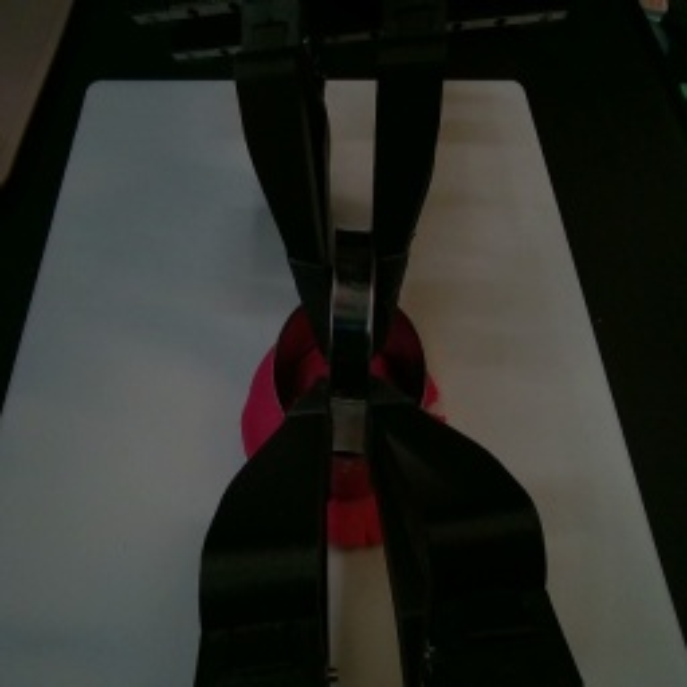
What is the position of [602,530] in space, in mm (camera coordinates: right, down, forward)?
(95, 50, 155)

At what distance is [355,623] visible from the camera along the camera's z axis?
0.139 meters

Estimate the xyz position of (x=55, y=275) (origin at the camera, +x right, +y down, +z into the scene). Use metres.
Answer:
(-0.118, -0.022, 0.167)

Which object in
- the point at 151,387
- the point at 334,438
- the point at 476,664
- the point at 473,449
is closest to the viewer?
the point at 476,664

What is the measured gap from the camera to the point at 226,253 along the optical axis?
0.176m

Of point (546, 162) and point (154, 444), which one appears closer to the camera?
point (154, 444)

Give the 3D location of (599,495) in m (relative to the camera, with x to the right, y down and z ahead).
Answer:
(0.097, 0.042, 0.158)

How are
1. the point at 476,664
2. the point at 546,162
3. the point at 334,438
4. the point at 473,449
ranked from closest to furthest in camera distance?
the point at 476,664 < the point at 473,449 < the point at 334,438 < the point at 546,162

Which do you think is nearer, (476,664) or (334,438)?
(476,664)

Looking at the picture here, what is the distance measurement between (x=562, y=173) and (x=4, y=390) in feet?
0.814

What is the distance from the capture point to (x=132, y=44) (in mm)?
207

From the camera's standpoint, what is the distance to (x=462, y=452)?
9.5cm

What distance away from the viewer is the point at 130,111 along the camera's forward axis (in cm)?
19.3

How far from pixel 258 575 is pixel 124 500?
0.325ft

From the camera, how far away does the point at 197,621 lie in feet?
0.447

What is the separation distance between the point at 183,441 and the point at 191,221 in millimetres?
71

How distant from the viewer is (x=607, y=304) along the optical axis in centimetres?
18.2

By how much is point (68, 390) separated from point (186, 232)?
0.064m

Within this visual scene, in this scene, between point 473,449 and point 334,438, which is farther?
point 334,438

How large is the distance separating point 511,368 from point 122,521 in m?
0.152

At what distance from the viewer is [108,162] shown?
18.4 centimetres

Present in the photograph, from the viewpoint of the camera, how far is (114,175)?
18.2cm

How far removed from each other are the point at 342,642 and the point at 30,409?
12.7 centimetres
